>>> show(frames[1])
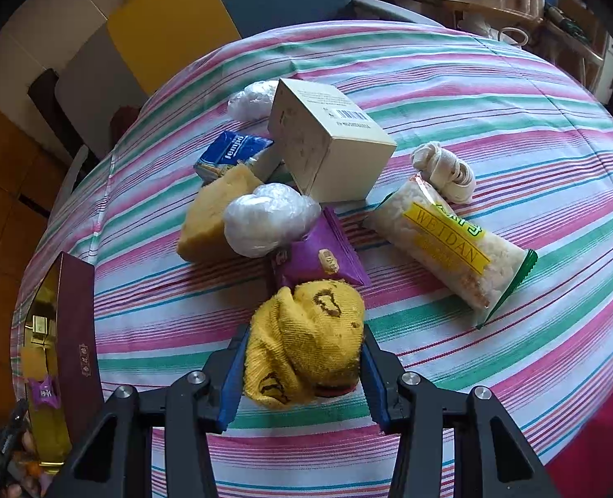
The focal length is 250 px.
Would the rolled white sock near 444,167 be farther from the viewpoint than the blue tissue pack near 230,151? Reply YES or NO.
NO
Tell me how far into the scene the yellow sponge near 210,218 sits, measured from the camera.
166 mm
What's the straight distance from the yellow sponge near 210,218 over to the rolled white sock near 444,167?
163 mm
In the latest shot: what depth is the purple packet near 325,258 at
141 mm
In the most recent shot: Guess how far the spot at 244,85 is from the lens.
277 mm
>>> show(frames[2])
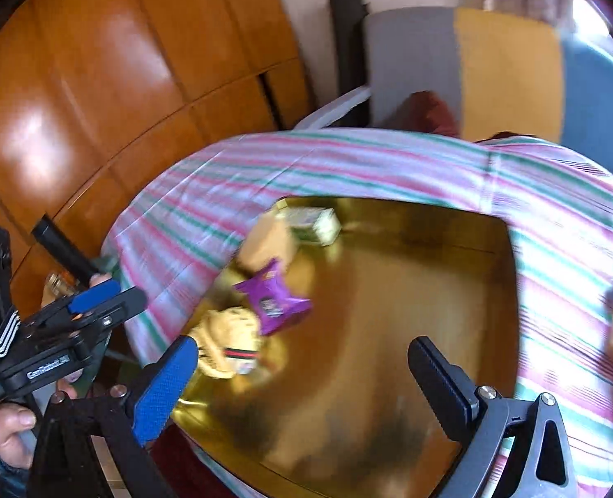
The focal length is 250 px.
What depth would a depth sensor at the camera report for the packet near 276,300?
236 mm
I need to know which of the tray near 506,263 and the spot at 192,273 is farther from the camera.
the spot at 192,273
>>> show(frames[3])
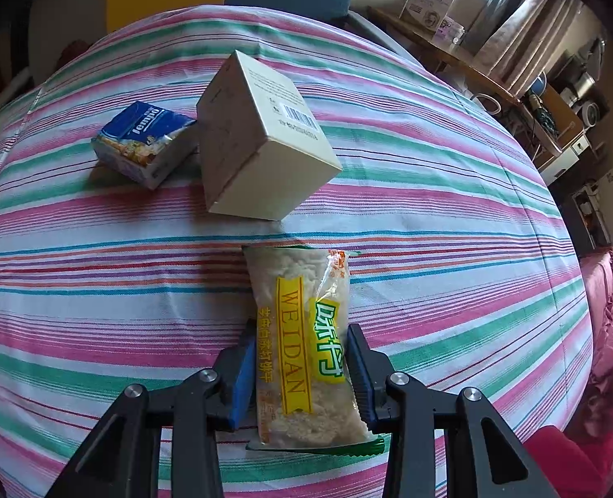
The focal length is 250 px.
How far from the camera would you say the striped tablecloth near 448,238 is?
180 mm
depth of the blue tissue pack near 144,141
127 mm
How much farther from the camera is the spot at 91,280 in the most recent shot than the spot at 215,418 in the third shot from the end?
50 mm
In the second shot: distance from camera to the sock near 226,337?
200 mm
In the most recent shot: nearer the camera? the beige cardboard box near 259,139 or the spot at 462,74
the beige cardboard box near 259,139
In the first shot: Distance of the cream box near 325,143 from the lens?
130 mm
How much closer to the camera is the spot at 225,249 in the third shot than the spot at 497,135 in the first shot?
35 mm
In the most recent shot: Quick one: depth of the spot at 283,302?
109 mm
